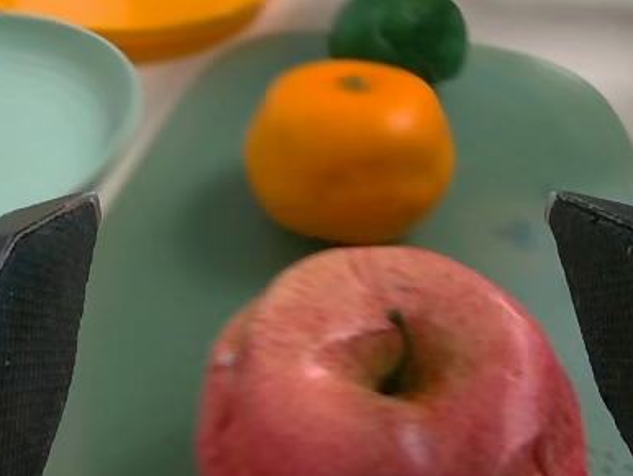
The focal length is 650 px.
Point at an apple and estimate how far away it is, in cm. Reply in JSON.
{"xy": [391, 419], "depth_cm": 11.1}
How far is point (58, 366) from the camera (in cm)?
8.2
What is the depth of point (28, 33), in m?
0.32
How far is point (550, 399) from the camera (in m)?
0.12
